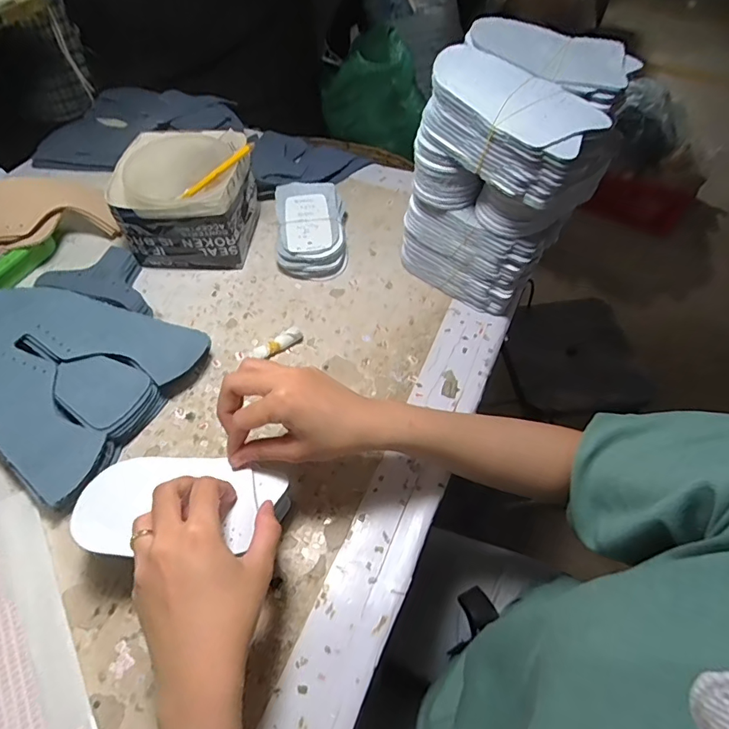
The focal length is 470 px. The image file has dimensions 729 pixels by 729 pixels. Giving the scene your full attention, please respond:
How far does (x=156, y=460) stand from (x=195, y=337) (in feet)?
0.480

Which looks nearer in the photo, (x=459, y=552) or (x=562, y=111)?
(x=562, y=111)

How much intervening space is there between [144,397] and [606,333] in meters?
0.840

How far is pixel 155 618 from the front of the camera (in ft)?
0.860

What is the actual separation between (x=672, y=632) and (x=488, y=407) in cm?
115.5

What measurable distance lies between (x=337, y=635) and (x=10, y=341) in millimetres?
417

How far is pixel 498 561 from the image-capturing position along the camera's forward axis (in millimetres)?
566

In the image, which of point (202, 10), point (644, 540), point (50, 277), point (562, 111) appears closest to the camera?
point (644, 540)

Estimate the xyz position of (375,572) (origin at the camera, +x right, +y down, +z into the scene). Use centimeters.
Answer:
(0.9, 16.7, 38.1)

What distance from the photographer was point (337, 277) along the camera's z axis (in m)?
0.567

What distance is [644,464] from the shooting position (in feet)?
1.131

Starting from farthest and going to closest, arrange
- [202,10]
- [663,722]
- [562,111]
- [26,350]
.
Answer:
1. [202,10]
2. [26,350]
3. [562,111]
4. [663,722]

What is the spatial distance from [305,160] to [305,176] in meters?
0.034

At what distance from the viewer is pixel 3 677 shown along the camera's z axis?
12.77 inches

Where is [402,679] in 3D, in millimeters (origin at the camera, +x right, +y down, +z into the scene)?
(41, 348, 524)

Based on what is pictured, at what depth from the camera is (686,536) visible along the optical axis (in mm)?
287

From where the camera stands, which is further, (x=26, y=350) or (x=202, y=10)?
(x=202, y=10)

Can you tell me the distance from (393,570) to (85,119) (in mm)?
817

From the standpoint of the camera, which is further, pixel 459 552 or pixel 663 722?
pixel 459 552

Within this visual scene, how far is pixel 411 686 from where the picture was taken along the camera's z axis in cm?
51.9

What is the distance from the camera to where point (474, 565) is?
559 millimetres

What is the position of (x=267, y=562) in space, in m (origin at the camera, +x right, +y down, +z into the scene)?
(-0.063, 0.128, 0.305)

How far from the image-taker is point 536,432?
0.414 meters
